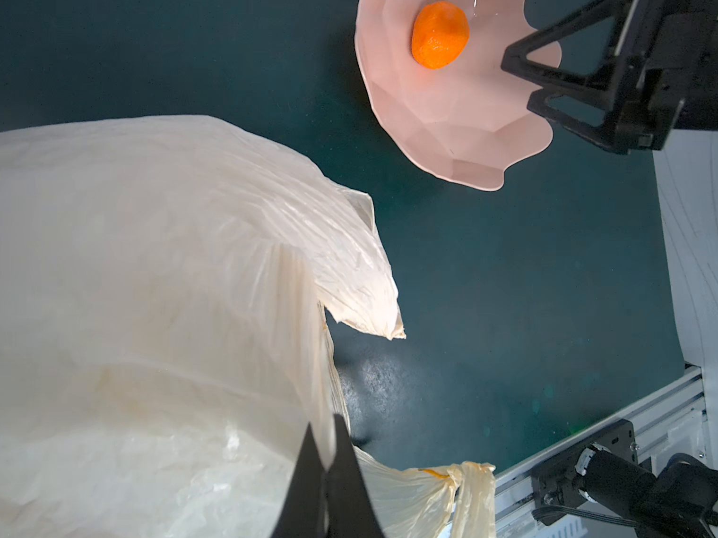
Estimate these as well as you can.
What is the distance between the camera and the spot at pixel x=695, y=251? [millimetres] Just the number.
547
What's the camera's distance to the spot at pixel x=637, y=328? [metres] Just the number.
0.533
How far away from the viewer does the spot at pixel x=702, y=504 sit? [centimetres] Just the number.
37.2
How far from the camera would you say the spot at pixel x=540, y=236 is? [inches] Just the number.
17.6
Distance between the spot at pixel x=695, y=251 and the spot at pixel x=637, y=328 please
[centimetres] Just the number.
14.4
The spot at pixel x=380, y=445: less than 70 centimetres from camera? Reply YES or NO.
YES
